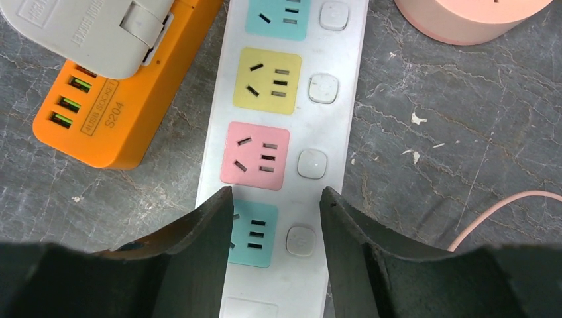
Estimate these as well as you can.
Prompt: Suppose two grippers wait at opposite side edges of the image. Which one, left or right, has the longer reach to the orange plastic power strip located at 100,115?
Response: right

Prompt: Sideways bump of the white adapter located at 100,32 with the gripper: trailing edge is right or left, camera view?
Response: right

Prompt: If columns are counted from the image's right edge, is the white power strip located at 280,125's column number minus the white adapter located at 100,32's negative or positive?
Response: negative

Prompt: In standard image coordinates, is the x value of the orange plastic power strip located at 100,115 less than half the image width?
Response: yes

